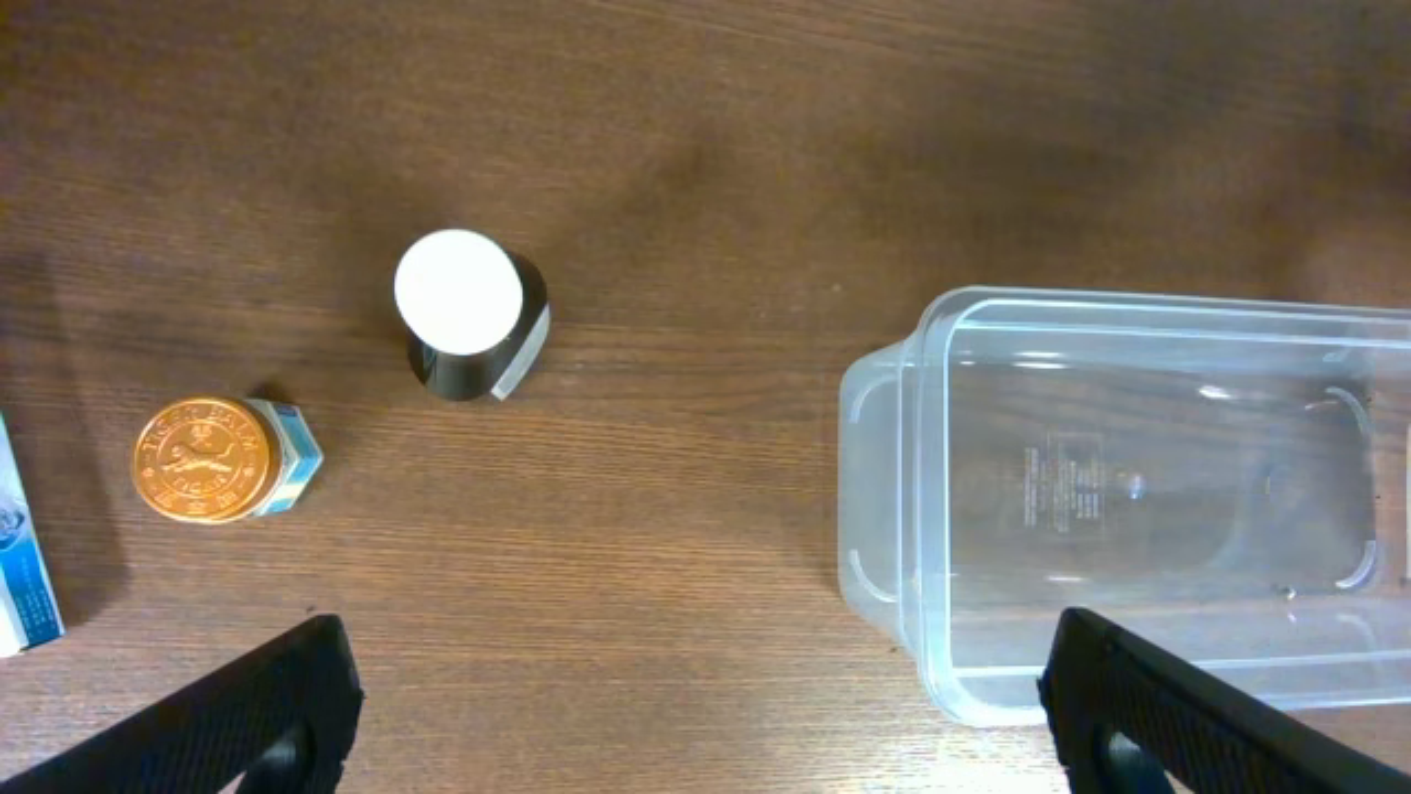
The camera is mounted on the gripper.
* **gripper opening for the white cap at [457, 287] (millimeters):** 31
* **closer to camera (the jar at [228, 455] vs the white cap at [457, 287]):** white cap
